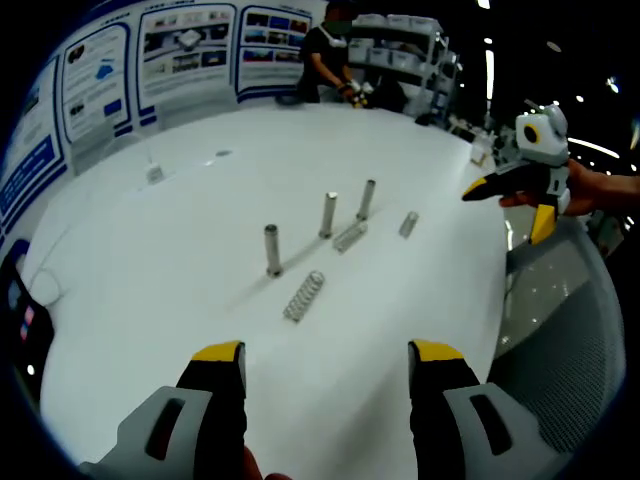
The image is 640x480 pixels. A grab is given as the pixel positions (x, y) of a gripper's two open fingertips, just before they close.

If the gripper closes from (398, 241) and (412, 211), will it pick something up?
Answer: Yes

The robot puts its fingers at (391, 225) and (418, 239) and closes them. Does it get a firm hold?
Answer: Yes

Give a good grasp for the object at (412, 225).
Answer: [[396, 219], [419, 231]]

